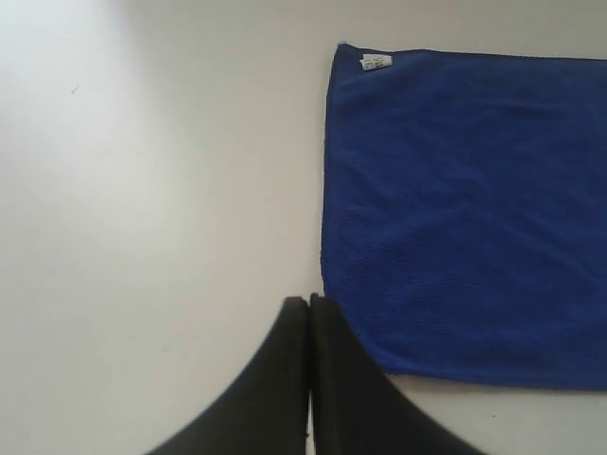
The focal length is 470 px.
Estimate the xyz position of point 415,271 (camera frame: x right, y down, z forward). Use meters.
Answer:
(0.079, 0.045, 0.323)

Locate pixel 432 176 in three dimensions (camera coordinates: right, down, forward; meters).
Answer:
(0.103, -0.023, 0.369)

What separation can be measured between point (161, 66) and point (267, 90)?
0.113m

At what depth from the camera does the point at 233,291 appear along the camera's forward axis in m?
0.321

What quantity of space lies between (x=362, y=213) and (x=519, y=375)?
0.477 ft

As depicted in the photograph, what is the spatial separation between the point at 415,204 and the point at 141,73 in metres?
0.294

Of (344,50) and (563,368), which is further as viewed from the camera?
(344,50)

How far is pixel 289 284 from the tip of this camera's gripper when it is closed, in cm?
20.5

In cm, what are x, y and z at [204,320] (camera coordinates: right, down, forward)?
(-6.4, 7.6, 30.9)

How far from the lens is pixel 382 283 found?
31.8cm

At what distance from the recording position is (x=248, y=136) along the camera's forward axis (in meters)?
0.407

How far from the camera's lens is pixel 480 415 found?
27.3 centimetres

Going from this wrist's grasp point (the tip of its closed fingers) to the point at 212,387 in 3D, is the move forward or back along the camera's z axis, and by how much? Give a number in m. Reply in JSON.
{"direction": "forward", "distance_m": 0.165}

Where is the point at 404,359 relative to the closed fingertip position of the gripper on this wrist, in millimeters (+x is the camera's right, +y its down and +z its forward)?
(62, 63, 170)

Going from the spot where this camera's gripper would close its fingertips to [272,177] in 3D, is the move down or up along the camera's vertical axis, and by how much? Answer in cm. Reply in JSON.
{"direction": "up", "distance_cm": 5.5}

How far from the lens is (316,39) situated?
0.484 metres

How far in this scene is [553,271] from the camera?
32.2 centimetres

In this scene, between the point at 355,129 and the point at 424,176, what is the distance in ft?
0.241

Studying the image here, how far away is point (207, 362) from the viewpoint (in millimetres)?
293

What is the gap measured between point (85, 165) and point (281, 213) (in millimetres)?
171

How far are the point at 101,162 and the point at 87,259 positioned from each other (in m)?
0.093

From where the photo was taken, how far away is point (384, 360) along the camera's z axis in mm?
290

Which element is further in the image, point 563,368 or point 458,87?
point 458,87

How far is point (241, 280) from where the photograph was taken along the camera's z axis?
32.6 cm
